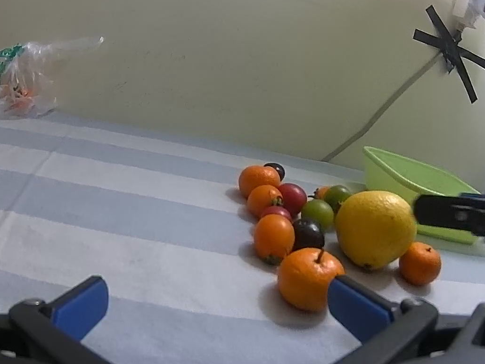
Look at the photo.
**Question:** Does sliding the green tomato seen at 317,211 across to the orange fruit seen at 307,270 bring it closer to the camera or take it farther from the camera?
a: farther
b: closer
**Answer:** b

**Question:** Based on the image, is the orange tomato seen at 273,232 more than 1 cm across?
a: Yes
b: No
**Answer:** a

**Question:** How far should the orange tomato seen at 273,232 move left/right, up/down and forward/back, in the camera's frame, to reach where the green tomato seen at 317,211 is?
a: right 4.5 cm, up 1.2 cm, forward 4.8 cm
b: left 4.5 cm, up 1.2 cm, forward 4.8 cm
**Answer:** a

